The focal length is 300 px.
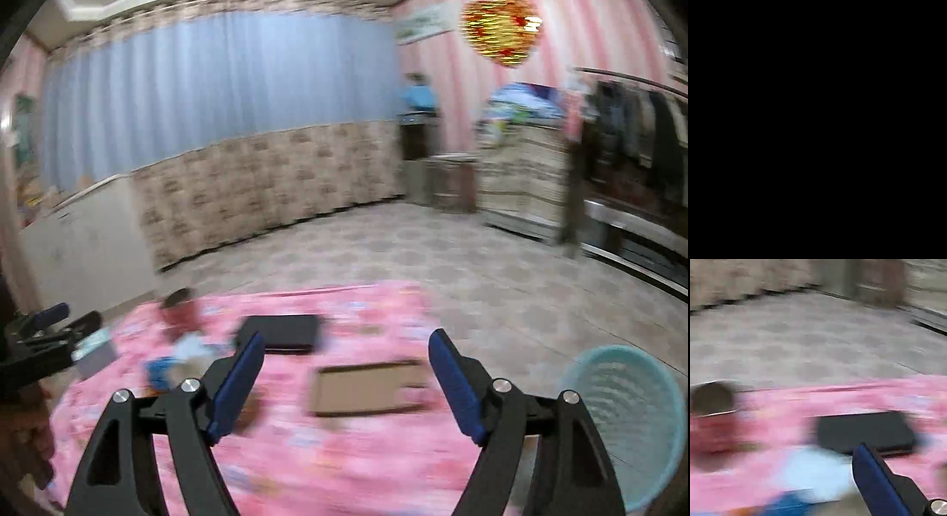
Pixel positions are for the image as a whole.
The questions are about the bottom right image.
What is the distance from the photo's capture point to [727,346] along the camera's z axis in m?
1.762

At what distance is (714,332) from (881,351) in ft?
3.728

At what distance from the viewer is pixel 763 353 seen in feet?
5.566

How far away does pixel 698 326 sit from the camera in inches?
80.25

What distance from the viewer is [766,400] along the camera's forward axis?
0.459m

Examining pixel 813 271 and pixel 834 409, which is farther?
pixel 813 271

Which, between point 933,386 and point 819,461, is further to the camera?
point 933,386

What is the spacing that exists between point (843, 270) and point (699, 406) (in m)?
2.708

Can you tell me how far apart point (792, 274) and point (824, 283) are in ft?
1.195

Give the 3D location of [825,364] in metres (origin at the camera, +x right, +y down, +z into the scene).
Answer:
(0.040, -0.121, 1.620)

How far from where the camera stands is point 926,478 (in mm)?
346

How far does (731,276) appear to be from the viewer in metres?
2.413

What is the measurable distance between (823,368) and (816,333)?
50.0 centimetres

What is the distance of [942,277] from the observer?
1969 millimetres

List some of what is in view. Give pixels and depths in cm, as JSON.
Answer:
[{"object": "black flat box", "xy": [866, 432], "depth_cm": 39.5}, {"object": "dark red cup", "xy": [713, 419], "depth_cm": 31.0}]

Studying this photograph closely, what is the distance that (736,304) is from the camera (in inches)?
100.60

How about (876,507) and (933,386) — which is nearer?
(876,507)

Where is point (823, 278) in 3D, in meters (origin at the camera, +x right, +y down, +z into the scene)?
(0.086, -1.139, 2.997)
